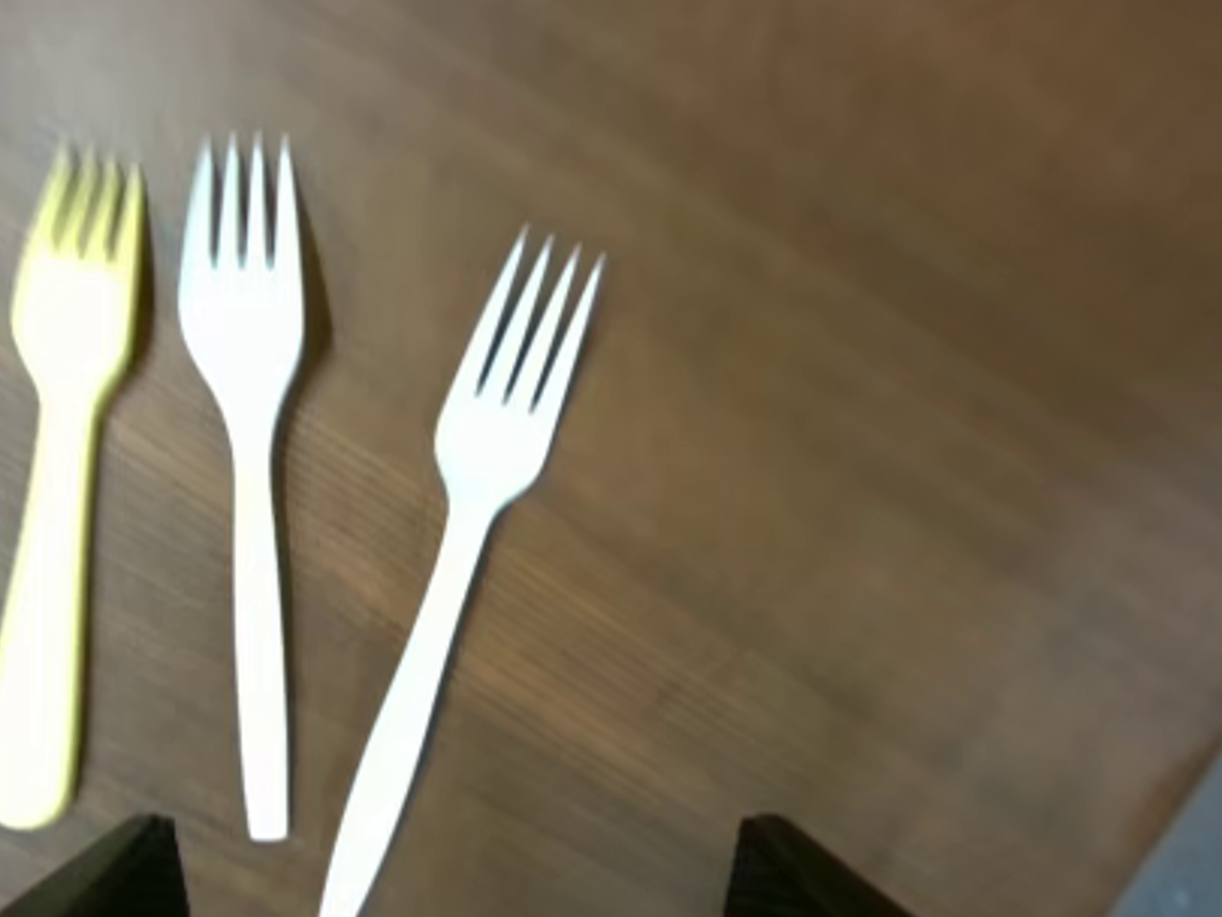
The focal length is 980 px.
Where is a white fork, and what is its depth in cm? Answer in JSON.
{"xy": [514, 372], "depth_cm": 23.6}
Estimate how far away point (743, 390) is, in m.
0.244
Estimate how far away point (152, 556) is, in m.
0.237
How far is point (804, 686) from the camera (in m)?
0.253
